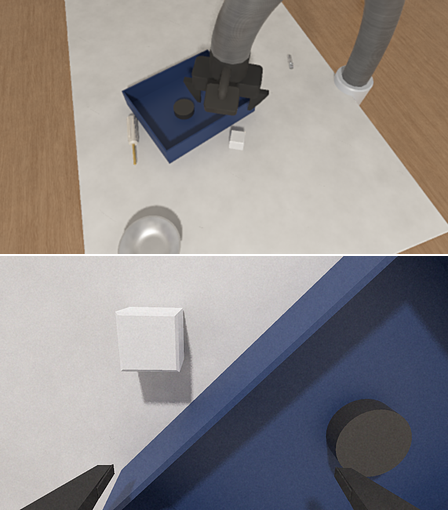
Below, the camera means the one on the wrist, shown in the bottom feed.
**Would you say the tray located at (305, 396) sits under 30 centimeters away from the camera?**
Yes

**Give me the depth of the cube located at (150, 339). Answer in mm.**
144 millimeters

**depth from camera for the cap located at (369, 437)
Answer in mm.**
178 millimeters

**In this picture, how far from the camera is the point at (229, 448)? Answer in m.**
0.196 meters

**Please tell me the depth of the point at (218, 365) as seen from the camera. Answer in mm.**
180 millimeters

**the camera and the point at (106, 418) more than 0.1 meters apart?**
Yes

